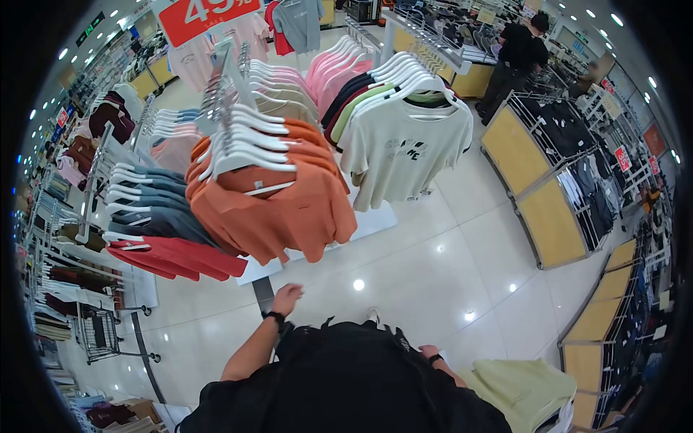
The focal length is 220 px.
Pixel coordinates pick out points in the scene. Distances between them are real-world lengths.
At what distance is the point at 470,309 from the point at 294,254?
1.453 metres

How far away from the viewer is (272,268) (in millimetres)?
1518

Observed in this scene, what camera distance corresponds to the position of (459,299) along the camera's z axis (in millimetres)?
1550

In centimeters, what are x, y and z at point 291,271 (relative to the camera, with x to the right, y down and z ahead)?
(-44.9, 35.8, 157.1)

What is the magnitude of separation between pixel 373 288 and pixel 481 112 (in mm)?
2408

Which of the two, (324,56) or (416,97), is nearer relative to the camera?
(416,97)

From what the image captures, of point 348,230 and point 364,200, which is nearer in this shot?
point 348,230

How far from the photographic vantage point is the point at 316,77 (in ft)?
2.911

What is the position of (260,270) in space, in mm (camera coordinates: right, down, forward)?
(-675, 348, 1513)

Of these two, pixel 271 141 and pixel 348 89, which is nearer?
pixel 271 141

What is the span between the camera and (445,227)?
1.724 metres

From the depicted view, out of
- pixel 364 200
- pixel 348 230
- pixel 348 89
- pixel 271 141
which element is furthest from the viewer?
pixel 364 200

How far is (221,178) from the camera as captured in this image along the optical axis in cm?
41.0

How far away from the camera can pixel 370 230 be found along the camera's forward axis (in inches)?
64.39

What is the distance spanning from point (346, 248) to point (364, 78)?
130.1 cm

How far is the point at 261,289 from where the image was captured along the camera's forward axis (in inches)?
59.70

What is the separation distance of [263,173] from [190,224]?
1.045ft

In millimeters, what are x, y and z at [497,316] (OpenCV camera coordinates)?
(1208, 770, 1425)

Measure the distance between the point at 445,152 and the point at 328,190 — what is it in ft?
1.584

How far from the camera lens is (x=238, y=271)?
0.774 meters

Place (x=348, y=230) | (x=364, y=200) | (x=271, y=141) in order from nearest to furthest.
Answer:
(x=271, y=141) < (x=348, y=230) < (x=364, y=200)

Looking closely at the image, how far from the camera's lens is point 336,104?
0.621 meters

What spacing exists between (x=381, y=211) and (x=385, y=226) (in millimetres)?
158
